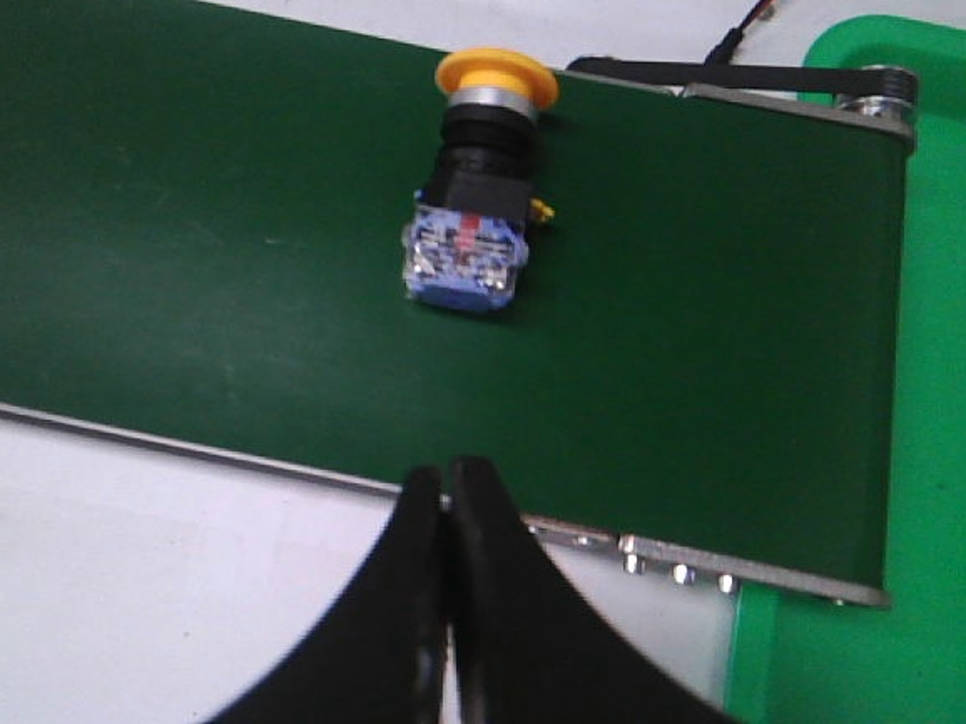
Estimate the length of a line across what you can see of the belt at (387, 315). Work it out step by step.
Physical span ≈ 14.3 cm
Endpoints: (359, 473), (436, 54)
Apparent span = √((436 − 359)² + (473 − 54)²) = 426 px
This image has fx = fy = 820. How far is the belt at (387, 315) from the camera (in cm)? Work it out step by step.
Depth = focal length × physical span / apparent span = 820 × 14.3 / 426 = 27.5 cm
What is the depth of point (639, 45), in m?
0.366
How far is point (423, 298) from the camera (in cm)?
25.5
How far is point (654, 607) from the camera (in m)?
0.302
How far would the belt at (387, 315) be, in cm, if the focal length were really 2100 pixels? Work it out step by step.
Depth = focal length × physical span / apparent span = 2100 × 14.3 / 426 = 70.5 cm
